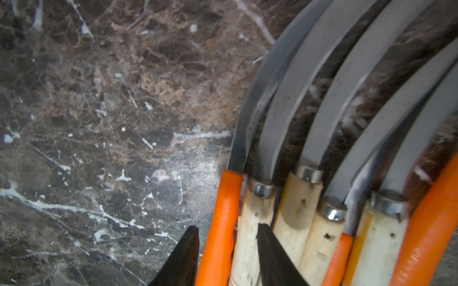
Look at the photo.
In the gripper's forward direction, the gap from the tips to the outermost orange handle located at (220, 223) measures 2 centimeters.
